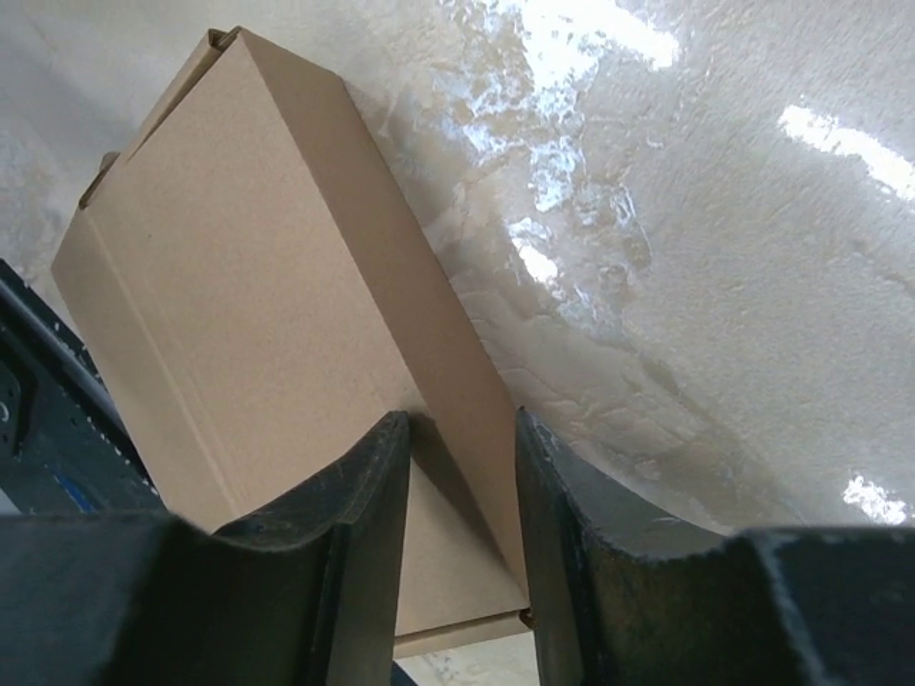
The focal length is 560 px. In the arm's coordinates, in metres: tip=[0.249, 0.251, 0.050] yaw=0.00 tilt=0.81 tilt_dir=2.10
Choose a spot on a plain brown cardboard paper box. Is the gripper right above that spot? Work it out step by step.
Plain brown cardboard paper box: at (259, 296)
Spot straight below the gripper: (463, 419)
Error right in the picture ~ -0.061 m
Error up in the picture ~ 0.030 m
Picture right, in the arm's axes = (cos(yaw), sin(yaw)) = (cos(0.00), sin(0.00)) = (1.000, 0.000)
Picture up, in the arm's axes = (-sin(yaw), cos(yaw)) = (0.000, 1.000)
Move = error right * picture right + error up * picture up = -0.061 * (1.000, 0.000) + 0.030 * (0.000, 1.000) = (-0.061, 0.030) m
Target = tip + move = (0.249, 0.251) + (-0.061, 0.030) = (0.188, 0.281) m
Length of the move = sqrt((-0.061)**2 + 0.030**2) = 0.068 m
Lined up (within 0.02 m)? 0.068 >= 0.02, so no
